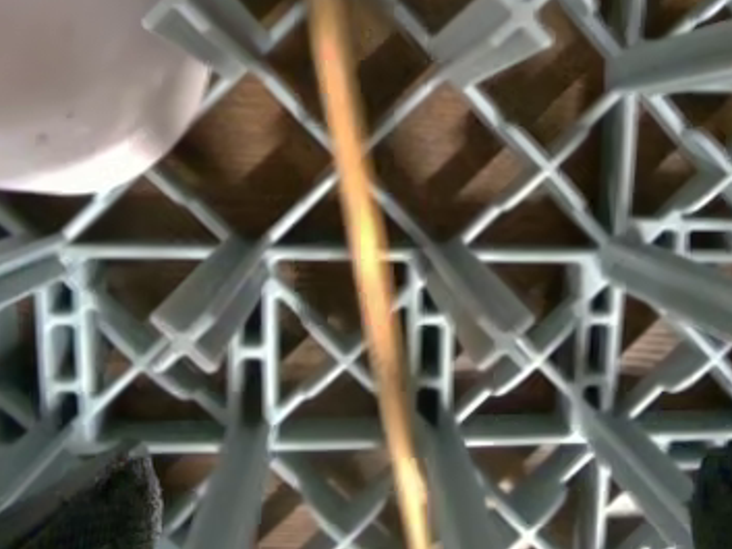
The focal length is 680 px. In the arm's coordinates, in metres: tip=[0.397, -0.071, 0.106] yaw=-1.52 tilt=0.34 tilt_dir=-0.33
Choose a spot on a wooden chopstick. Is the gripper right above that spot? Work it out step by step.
Wooden chopstick: at (366, 226)
Where the gripper would land: (377, 321)
Error right in the image ~ -0.003 m
Error up in the image ~ 0.026 m
Image right, in the arm's axes = (cos(yaw), sin(yaw)) = (cos(-1.52), sin(-1.52)) = (0.051, -0.999)
Image up, in the arm's axes = (-sin(yaw), cos(yaw)) = (0.999, 0.051)
Move = error right * image right + error up * image up = -0.003 * (0.051, -0.999) + 0.026 * (0.999, 0.051) = (0.026, 0.004) m
Goal = tip + move = (0.397, -0.071) + (0.026, 0.004) = (0.423, -0.067) m
Length of the move = sqrt(0.026**2 + 0.004**2) = 0.026 m
Lined up (within 0.02 m)? 0.026 >= 0.02, so no
